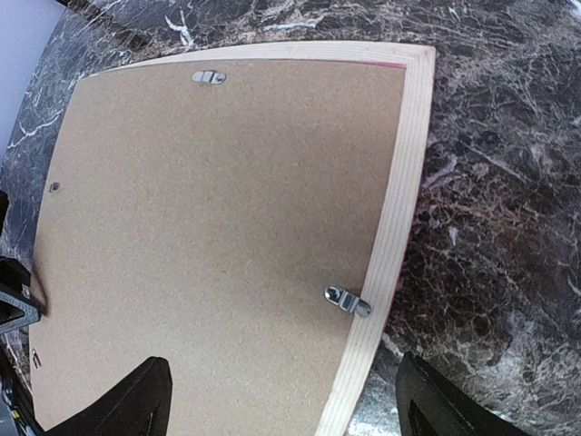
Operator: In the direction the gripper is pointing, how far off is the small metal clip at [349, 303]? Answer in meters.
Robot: 0.047 m.
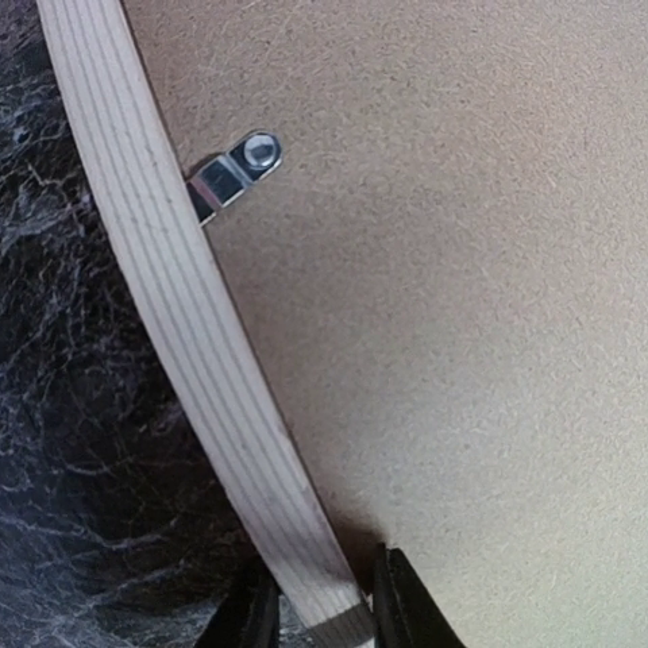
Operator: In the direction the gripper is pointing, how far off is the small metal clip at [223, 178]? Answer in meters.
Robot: 0.027 m.
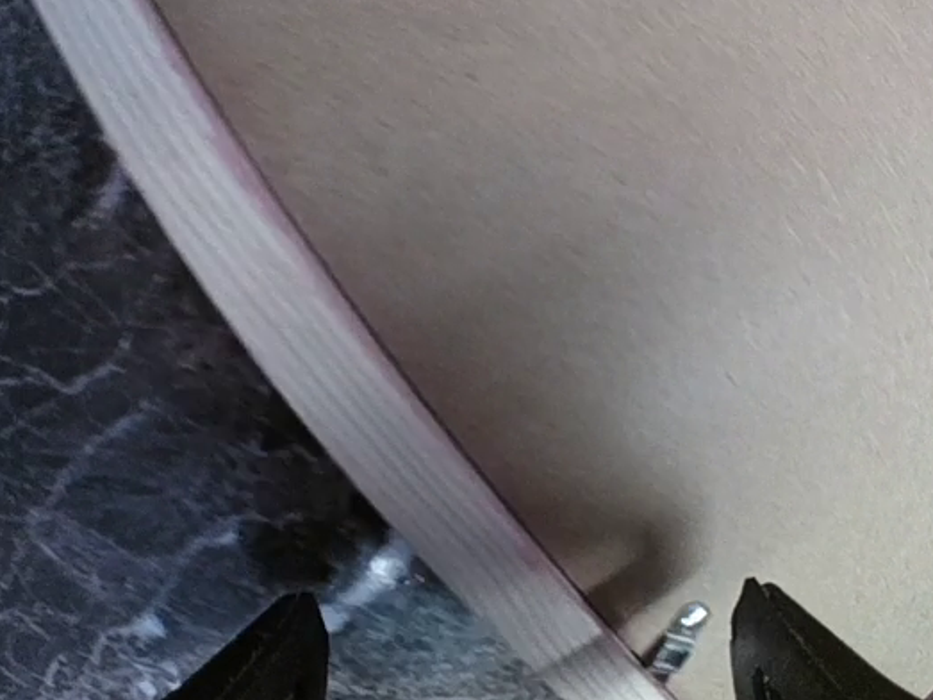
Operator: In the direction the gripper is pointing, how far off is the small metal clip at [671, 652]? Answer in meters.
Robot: 0.008 m.
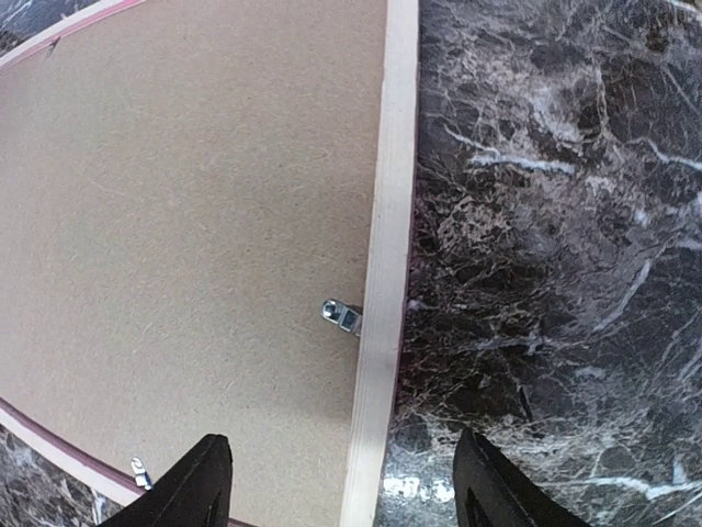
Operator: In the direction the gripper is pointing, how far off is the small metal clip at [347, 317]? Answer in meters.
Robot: 0.058 m.
